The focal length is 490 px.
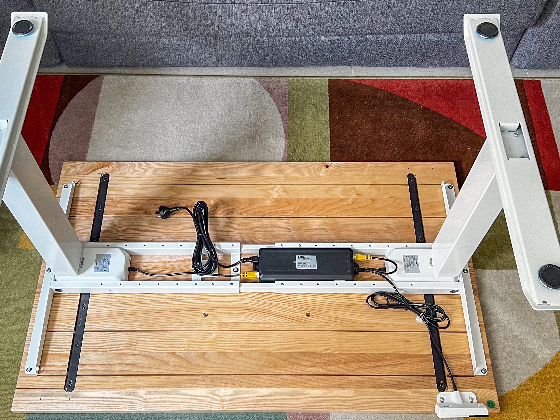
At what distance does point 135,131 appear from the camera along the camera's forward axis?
182 cm

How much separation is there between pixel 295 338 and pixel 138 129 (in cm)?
101

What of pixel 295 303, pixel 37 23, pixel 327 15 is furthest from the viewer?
pixel 327 15

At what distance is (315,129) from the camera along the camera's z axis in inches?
73.1

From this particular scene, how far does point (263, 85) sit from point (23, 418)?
1.41 metres

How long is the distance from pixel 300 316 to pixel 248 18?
3.48ft

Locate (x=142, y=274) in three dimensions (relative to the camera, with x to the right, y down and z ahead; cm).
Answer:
(-39, 18, 137)

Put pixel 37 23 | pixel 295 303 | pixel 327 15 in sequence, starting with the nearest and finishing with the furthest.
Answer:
pixel 37 23
pixel 295 303
pixel 327 15

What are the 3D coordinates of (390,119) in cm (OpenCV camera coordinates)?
(42, -35, 189)

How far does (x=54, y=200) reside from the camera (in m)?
1.13

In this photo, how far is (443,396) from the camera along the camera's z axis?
1254 mm

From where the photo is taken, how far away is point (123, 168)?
5.09 feet

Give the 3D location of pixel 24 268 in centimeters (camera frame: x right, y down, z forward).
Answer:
(-83, 19, 155)

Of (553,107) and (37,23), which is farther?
(553,107)

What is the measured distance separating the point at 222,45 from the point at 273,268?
38.5 inches

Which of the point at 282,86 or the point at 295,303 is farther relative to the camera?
the point at 282,86

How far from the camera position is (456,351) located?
4.31 ft

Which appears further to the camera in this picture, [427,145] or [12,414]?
[427,145]

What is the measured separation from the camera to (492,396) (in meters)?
1.28

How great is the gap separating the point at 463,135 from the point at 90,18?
4.66 ft

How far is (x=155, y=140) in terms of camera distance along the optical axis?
1.81m

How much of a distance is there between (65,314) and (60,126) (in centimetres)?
84

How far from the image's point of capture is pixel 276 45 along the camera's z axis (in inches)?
73.8
